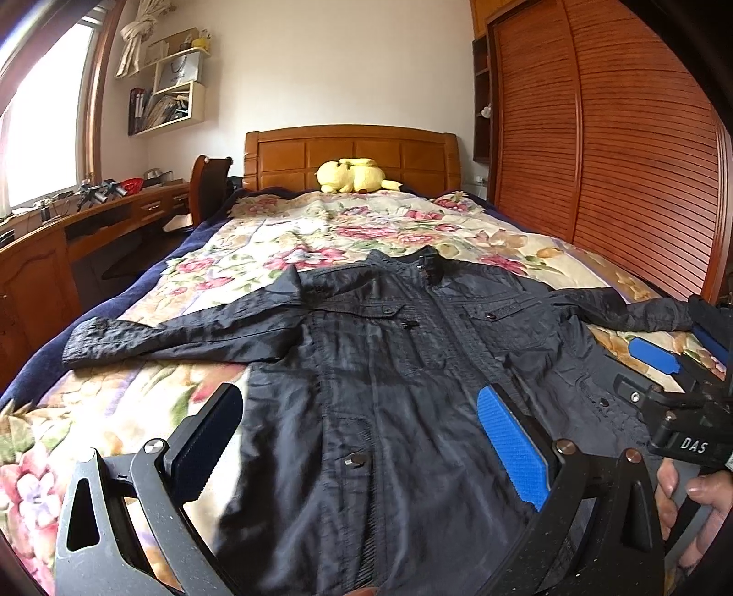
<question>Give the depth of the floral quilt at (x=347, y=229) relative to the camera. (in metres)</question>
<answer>0.974 metres from the camera.</answer>
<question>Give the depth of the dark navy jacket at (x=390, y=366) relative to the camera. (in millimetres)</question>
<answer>313 millimetres, roughly.</answer>
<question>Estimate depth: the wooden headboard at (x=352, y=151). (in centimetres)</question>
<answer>Maybe 157.8 centimetres.</answer>
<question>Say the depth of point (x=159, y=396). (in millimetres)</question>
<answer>I'd say 266 millimetres.</answer>
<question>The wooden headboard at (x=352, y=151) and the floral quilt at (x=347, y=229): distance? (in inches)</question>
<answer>Roughly 36.5 inches in a straight line.</answer>
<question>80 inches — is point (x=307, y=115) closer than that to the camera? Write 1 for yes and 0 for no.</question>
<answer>1</answer>
